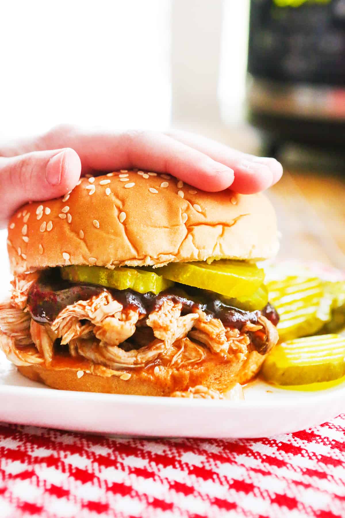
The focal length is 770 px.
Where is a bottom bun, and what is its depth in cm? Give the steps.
Location: (149, 378)
Endpoints: (23, 374), (257, 372)
Apparent size = √((257 - 23)² + (374 - 372)²) = 234 px
Actual size ≈ 9.1 cm
Distance = focal length × actual size / apparent size = 770 × 9.1 / 234 = 29.9 cm
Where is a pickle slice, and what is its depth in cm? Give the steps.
Location: (117, 278)
Endpoints: (60, 270), (172, 284)
Apparent size = √((172 - 60)² + (284 - 270)²) = 113 px
Actual size ≈ 4.3 cm
Distance = focal length × actual size / apparent size = 770 × 4.3 / 113 = 29.3 cm
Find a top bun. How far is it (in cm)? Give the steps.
Location: (140, 225)
Endpoints: (10, 229), (274, 220)
Apparent size = √((274 - 10)² + (229 - 220)²) = 264 px
Actual size ≈ 10.2 cm
Distance = focal length × actual size / apparent size = 770 × 10.2 / 264 = 29.7 cm
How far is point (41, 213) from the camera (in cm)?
30.5
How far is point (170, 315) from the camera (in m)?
0.291
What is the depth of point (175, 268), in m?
0.296
